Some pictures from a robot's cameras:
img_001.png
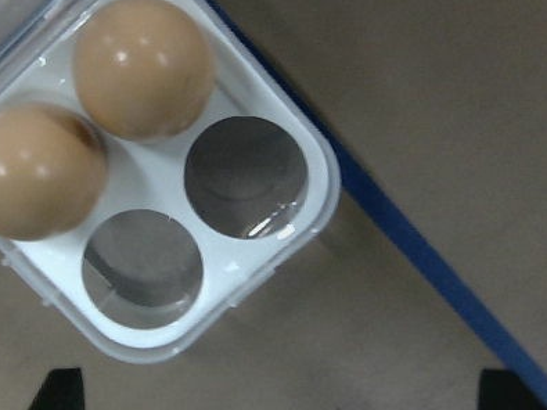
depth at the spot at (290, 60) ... 23.3 cm
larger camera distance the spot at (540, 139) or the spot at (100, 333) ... The spot at (540, 139)
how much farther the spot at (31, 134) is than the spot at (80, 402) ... 3.9 cm
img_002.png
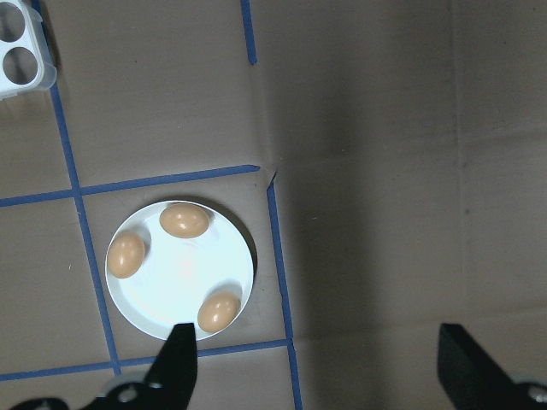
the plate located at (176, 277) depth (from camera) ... 50.6 cm
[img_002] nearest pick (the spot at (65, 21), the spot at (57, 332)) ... The spot at (65, 21)
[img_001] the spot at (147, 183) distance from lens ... 20.7 cm
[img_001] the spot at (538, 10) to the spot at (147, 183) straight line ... 15.1 cm
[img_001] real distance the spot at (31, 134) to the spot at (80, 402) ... 7.9 cm
